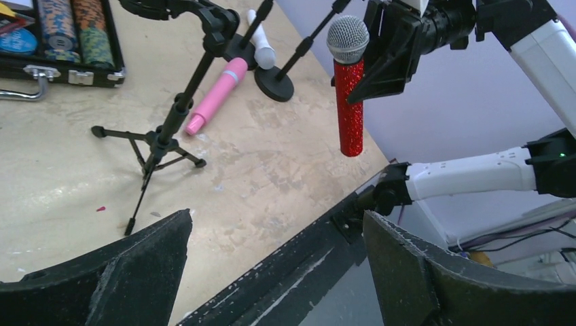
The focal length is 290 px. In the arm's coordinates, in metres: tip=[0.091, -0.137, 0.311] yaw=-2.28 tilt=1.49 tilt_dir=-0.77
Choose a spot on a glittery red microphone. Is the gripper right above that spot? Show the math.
Glittery red microphone: pixel (348, 37)
Spot straight below the gripper: (142, 307)
Offset right in the image ≈ 0.094 m
Offset up in the image ≈ 0.259 m
Image right, in the arm's axes = (cos(yaw), sin(yaw)) = (cos(-2.28), sin(-2.28)) = (-0.651, -0.759)
Image up, in the arm's axes = (-sin(yaw), cos(yaw)) = (0.759, -0.651)
Move = offset right × image right + offset up × image up = 0.094 × (-0.651, -0.759) + 0.259 × (0.759, -0.651) = (0.135, -0.240) m
Goal = tip + move = (0.091, -0.137) + (0.135, -0.240) = (0.226, -0.377) m
Length of the move = √(0.135² + (-0.240)²) = 0.275 m
Lined up (within 0.02 m)? 0.275 ≥ 0.02, so no
